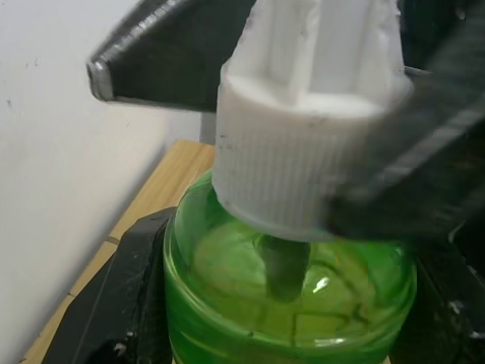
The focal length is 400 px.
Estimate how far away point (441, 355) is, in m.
0.06
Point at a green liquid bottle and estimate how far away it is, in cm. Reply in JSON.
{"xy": [265, 325], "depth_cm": 5.9}
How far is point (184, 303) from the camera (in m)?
0.06
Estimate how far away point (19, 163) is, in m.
0.33
